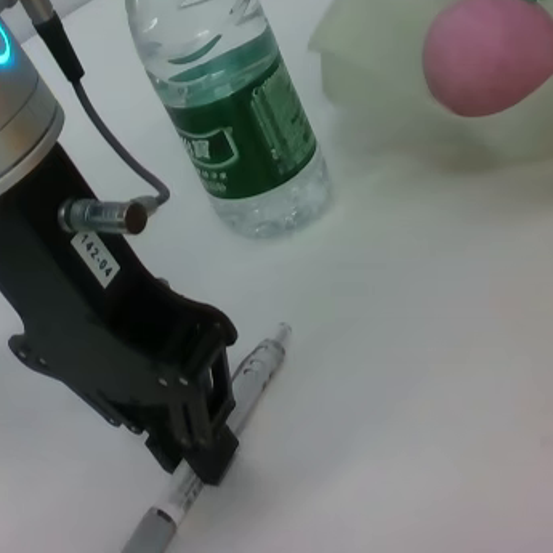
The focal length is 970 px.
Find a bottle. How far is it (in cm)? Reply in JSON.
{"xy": [201, 31], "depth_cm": 41.5}
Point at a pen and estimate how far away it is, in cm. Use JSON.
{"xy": [186, 492], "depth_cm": 35.4}
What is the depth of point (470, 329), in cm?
37.3
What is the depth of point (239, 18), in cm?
41.9
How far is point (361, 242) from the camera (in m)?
0.443
